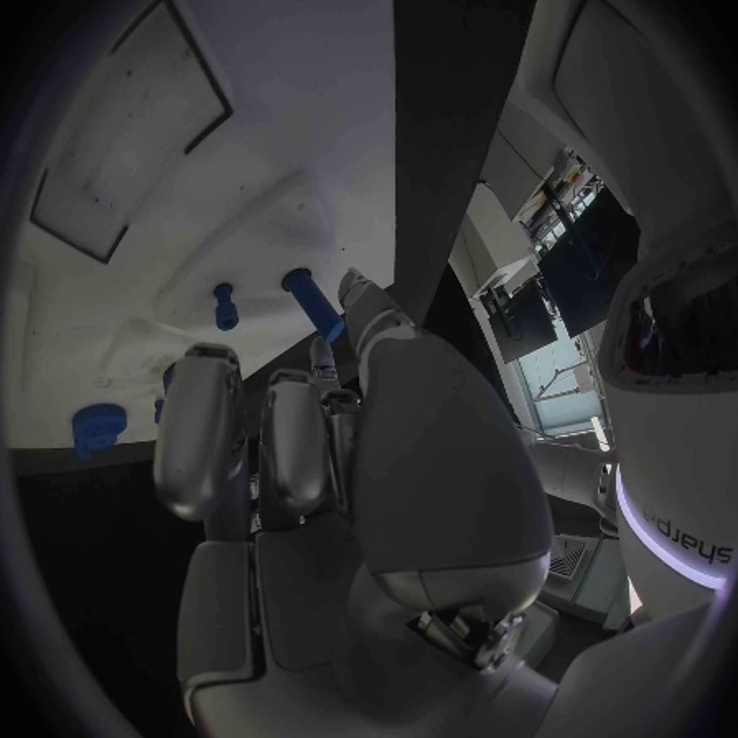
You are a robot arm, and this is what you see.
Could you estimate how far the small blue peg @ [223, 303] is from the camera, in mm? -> Roughly 109 millimeters.
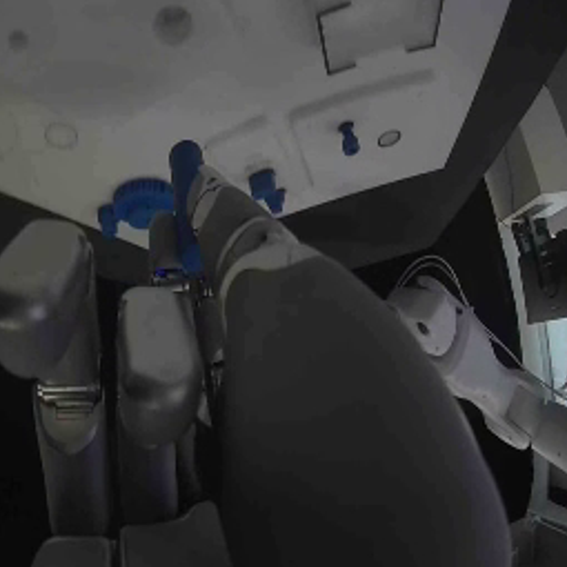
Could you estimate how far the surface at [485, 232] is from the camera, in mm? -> Roughly 1313 millimeters.
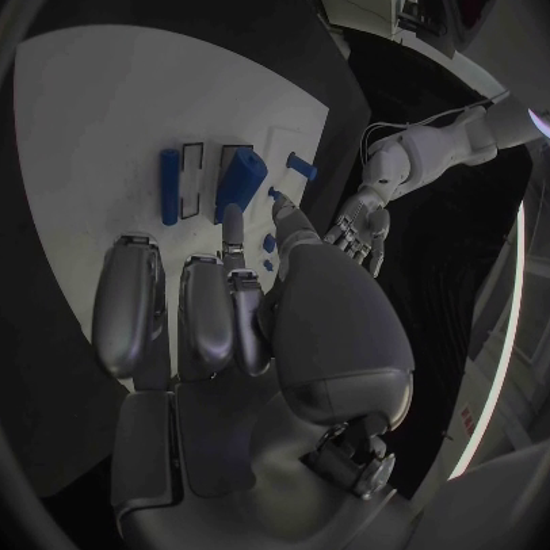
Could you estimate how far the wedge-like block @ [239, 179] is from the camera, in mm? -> Roughly 154 millimeters.
